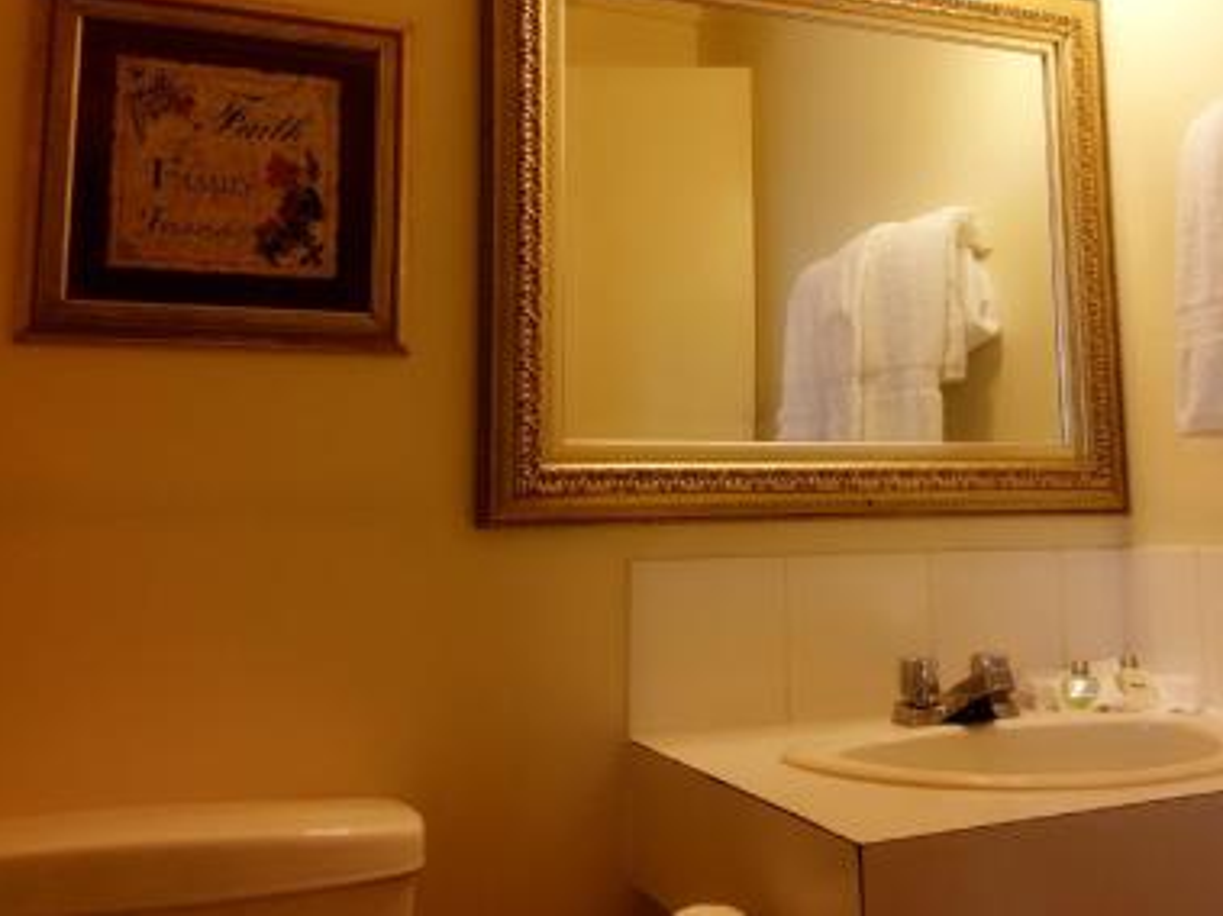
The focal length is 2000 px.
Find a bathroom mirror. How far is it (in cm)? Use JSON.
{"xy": [785, 230], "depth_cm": 260.4}
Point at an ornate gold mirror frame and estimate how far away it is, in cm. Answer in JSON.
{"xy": [766, 469], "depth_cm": 254.5}
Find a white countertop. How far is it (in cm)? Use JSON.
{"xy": [1001, 804], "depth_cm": 203.2}
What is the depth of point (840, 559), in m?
2.577
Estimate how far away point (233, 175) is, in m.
2.345
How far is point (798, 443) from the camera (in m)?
2.577
